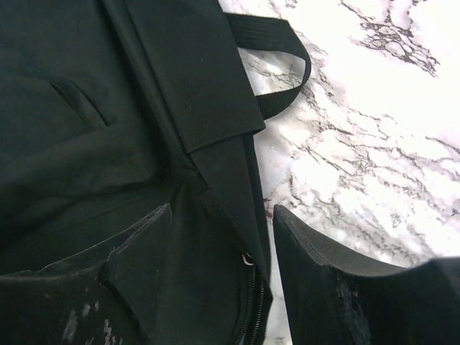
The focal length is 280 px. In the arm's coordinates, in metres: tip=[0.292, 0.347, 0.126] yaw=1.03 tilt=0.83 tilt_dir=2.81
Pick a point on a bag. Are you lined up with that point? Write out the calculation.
Bag: pixel (134, 242)
Where the gripper would land, going straight down: (229, 205)
Error right in the picture ≈ -0.014 m
Error up in the picture ≈ 0.000 m
Picture right, in the arm's axes = (cos(yaw), sin(yaw)) = (cos(1.03), sin(1.03)) = (0.515, 0.857)
Picture up, in the arm's axes = (-sin(yaw), cos(yaw)) = (-0.857, 0.515)
Move = error right × picture right + error up × picture up = -0.014 × (0.515, 0.857) + 0.000 × (-0.857, 0.515) = (-0.007, -0.012) m
New position = tip + move = (0.292, 0.347) + (-0.007, -0.012) = (0.285, 0.335) m
Length of the move = √((-0.007)² + (-0.012)²) = 0.014 m
Lined up (within 0.02 m)? 0.014 < 0.02, so yes
